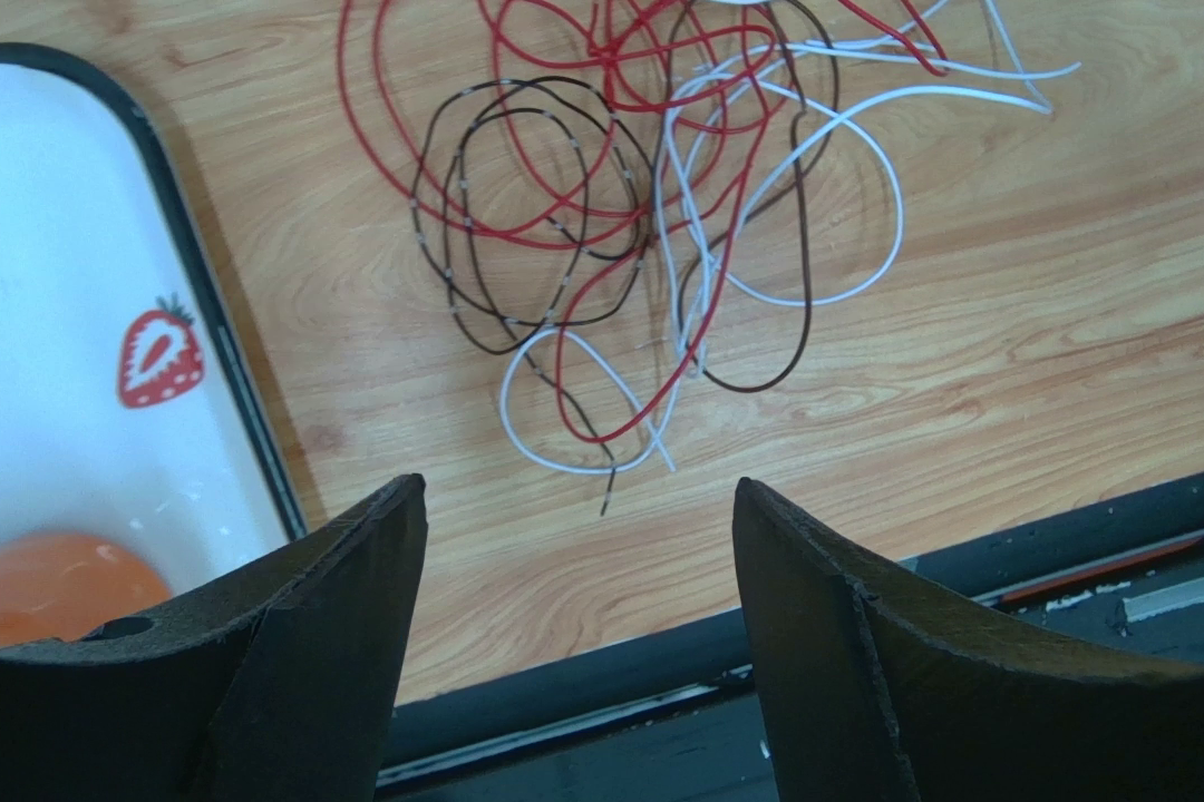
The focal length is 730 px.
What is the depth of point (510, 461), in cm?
28.3
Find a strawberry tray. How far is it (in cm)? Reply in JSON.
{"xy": [59, 399], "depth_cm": 25.9}
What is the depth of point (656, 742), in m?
0.308
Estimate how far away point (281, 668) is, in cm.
7.8
